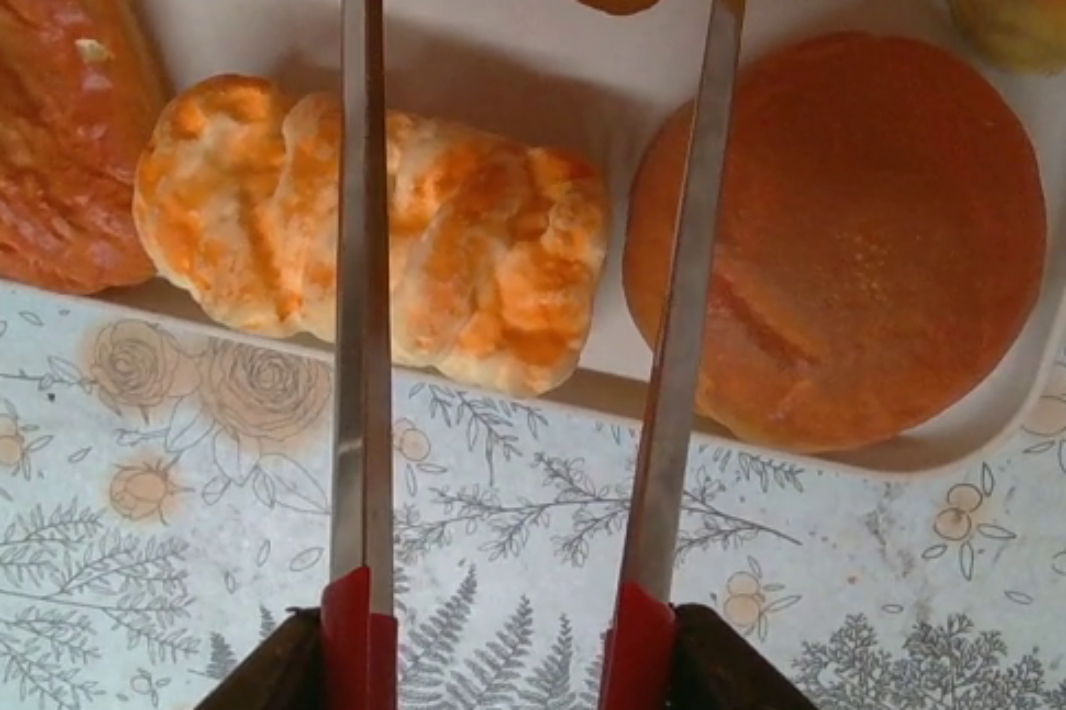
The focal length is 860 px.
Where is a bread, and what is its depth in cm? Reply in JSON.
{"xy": [880, 236], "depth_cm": 17.1}
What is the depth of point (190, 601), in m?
0.264
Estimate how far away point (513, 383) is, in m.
0.197
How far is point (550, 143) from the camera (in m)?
0.223
